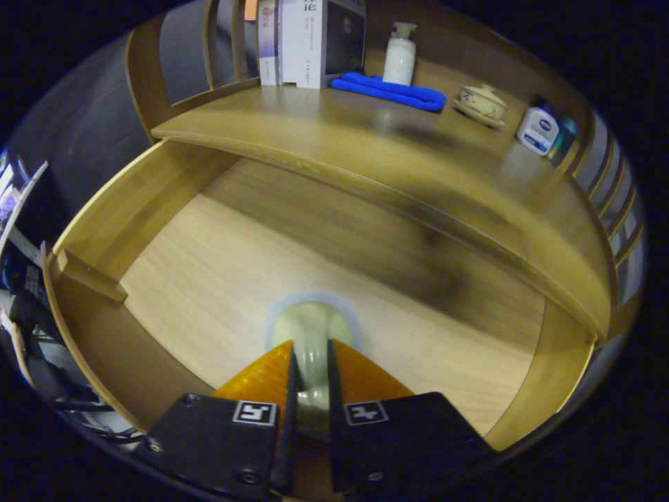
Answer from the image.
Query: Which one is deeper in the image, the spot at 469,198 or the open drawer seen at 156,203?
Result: the open drawer seen at 156,203
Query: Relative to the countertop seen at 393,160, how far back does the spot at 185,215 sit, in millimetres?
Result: 114 mm
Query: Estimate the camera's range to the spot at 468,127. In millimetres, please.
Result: 198 mm
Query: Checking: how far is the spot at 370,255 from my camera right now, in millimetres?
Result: 214 mm
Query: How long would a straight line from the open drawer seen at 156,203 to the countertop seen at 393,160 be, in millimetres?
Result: 247 mm
